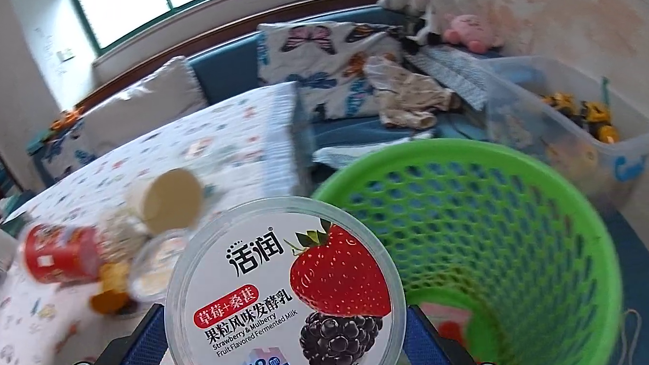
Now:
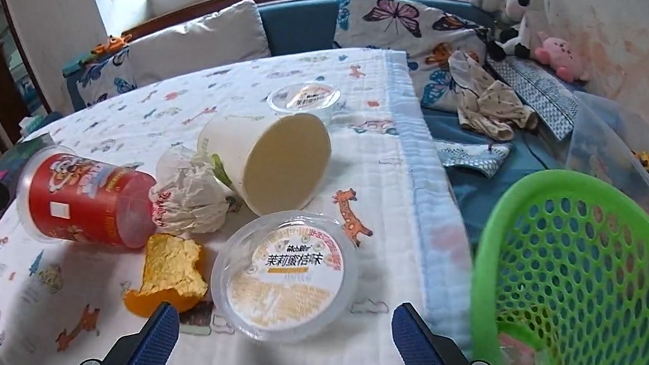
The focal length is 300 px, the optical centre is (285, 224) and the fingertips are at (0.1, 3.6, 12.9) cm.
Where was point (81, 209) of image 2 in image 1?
[59, 256]
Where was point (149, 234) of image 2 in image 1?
[101, 265]
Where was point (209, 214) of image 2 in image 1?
[132, 243]
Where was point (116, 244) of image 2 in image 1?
[83, 276]
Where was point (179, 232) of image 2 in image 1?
[118, 259]
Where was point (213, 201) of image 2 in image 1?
[132, 235]
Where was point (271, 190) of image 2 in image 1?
[163, 222]
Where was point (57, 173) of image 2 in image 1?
[40, 237]
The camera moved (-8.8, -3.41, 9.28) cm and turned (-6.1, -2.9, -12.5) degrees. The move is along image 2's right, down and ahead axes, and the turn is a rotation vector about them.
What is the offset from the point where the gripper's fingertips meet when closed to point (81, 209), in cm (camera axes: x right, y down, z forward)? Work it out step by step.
Same point in image 1: (59, 256)
Lens distortion: too large to triangulate
Depth ≈ 17.5 cm
Right of the camera ≈ -14.3 cm
Down from the camera ≈ -1.1 cm
Offset = (right, down, depth) - fingertips = (-14.3, -1.1, 17.5) - (0.1, 3.6, 12.9) = (-14.4, -4.7, 4.6) cm
Between the fingers? no
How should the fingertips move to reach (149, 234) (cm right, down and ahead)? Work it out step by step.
Same point in image 1: (101, 265)
Lens distortion: large, but it has little effect on this depth
Without the rotation = (101, 265) rotated by (6.1, 2.9, 12.5) degrees = (121, 195)
Parallax in y = 195 - 234 = -39 px
Pixels from centre = 195 - 224 = -29 px
Depth = (focal length * move down - pixels from centre * move ahead) / parallax = (300 * (-3.41) - (-29) * 9.28) / (-39) = (-1023 - (-269.12)) / (-39) = -753.88 / (-39) = 19.3 cm
Right of the camera ≈ -9.4 cm
Down from the camera ≈ 0.7 cm
Offset = (right, down, depth) - fingertips = (-9.4, 0.7, 19.3) - (0.1, 3.6, 12.9) = (-9.5, -2.9, 6.4) cm
Between the fingers? no
